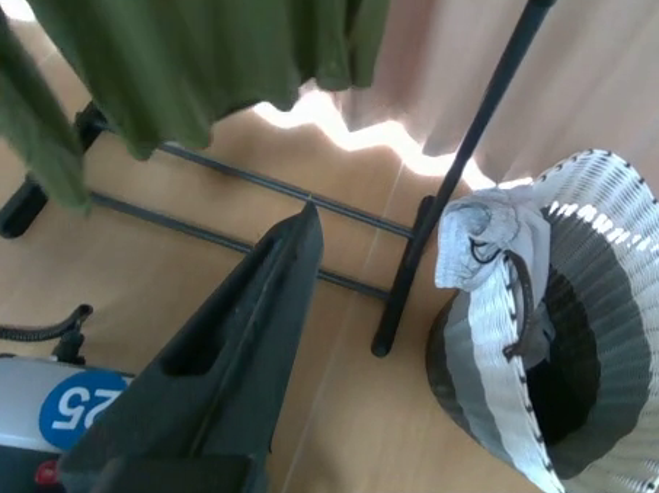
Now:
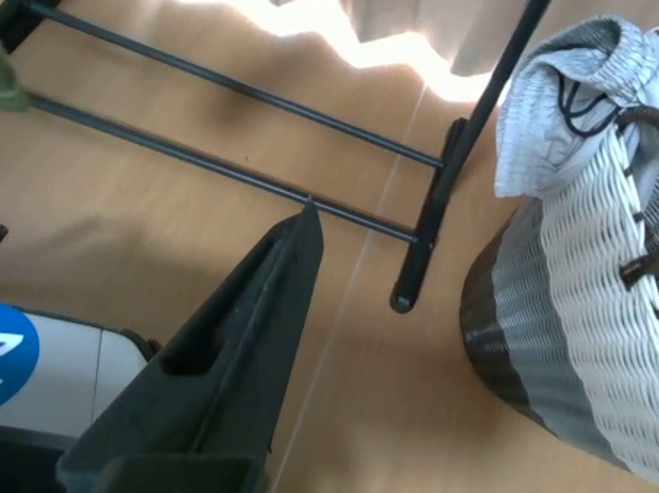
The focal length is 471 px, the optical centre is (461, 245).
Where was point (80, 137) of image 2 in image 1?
[132, 225]
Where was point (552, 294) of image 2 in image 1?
[474, 355]
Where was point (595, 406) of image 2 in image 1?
[502, 434]
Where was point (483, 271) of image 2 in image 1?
[439, 328]
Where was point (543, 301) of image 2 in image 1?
[471, 359]
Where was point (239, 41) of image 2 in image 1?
[251, 140]
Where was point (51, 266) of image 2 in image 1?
[114, 328]
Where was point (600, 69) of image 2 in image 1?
[481, 234]
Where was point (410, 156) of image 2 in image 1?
[388, 229]
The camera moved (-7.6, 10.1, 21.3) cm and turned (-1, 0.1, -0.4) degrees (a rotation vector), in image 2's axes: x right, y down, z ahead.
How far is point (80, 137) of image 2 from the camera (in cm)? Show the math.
Same point in image 1: (132, 225)
Lens distortion: too large to triangulate
Depth: about 68.3 cm
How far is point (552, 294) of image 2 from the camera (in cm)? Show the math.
Same point in image 1: (474, 355)
Lens distortion: small
Without the rotation = (474, 355) rotated by (1, -0.1, 0.4) degrees = (472, 346)
Disparity in x = 472 - 552 = -80 px
Pixels from centre = 472 - 461 = 11 px
Depth = (focal length * move right - pixels from centre * move ahead) / disparity = (471 * (-7.6) - 11 * 21.3) / (-80) = (-3579.6 - 234.3) / (-80) = -3813.9 / (-80) = 47.7 cm
